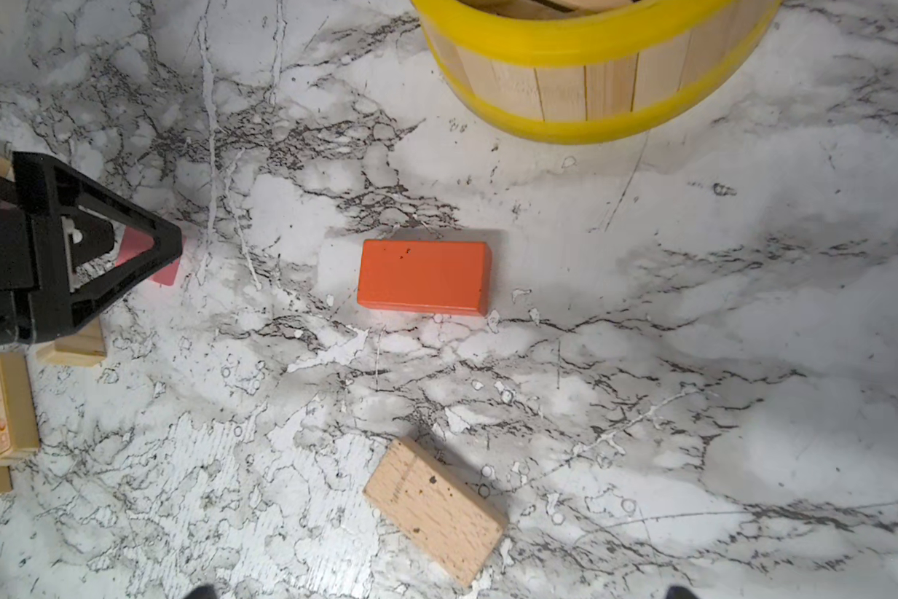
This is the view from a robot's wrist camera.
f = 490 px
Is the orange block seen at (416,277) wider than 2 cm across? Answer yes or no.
yes
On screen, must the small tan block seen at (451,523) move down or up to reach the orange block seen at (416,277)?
up
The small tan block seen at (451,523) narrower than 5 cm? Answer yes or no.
yes
